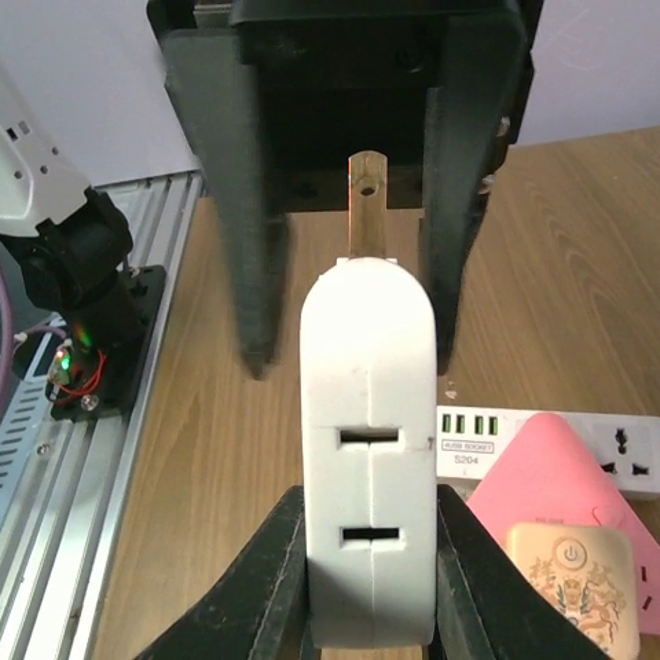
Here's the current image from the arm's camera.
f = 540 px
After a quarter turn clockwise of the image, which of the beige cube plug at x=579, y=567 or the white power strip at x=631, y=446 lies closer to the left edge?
the beige cube plug
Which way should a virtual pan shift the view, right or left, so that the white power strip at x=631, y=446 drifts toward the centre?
right
